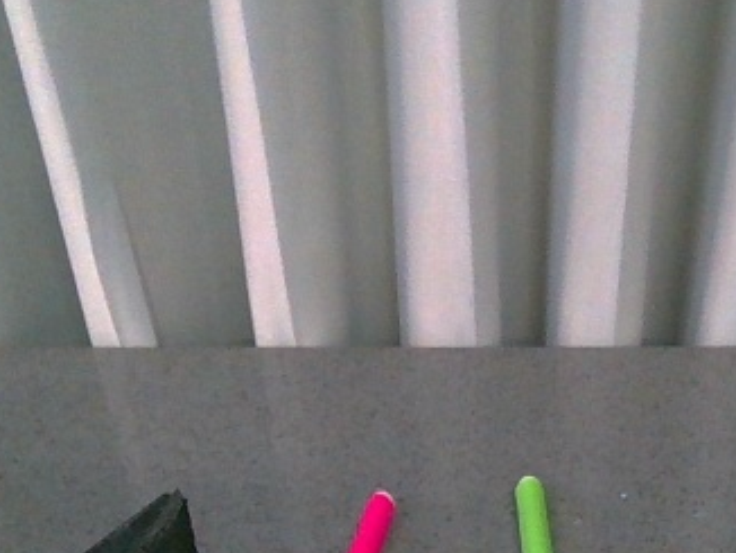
Operator: How far from the camera would you say pixel (16,84) is? Roughly is fine. Spell it out.
Robot: Sixty-five centimetres.
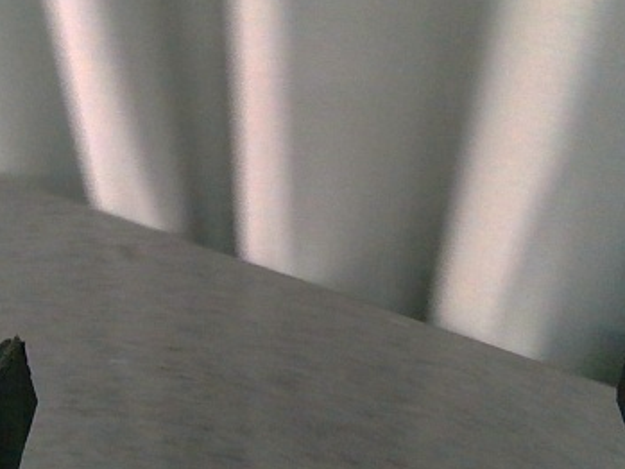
Operator: How far from the camera would you say pixel (255,310) is? Roughly is fine. Spell it out.
Robot: Forty-three centimetres.
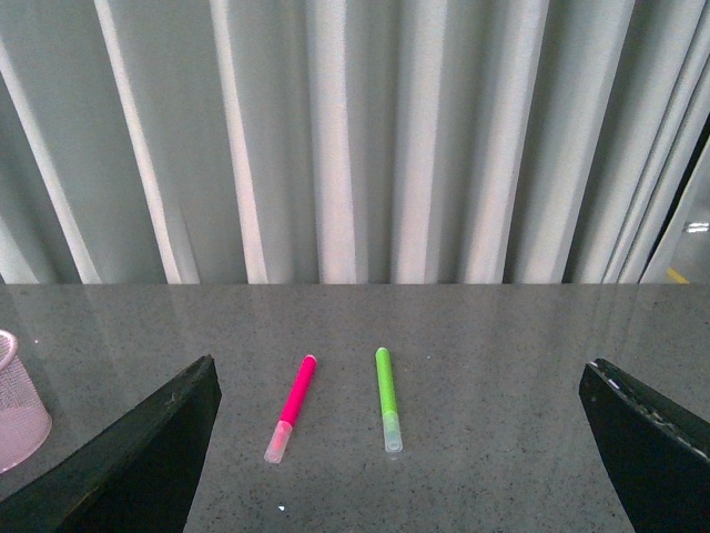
Operator: How far from the camera would you say pixel (408,233) is? Roughly is fine. Spell it out.
Robot: Sixty-four centimetres.
